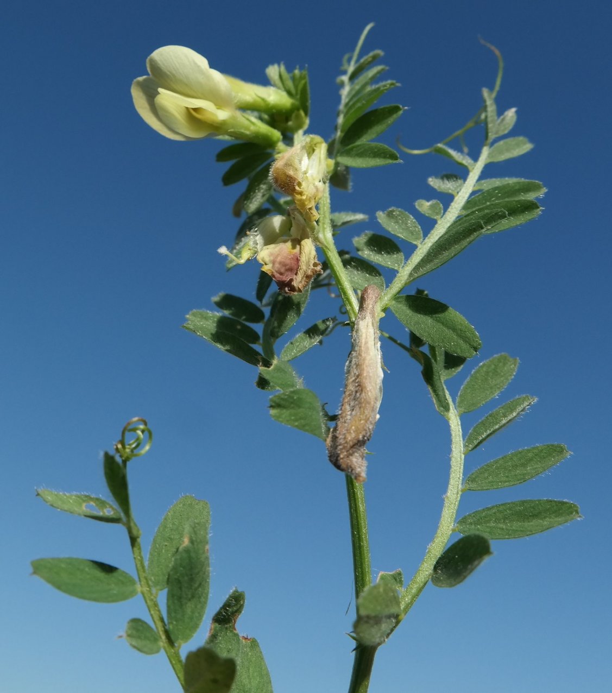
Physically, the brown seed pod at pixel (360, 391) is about 1.0 in in length.
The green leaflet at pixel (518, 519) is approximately 0.2 in in width.
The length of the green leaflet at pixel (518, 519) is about 0.7 in.
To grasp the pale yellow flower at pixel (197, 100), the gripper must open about 0.5 in.
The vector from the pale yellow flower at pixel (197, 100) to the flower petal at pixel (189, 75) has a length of 0.2 in.
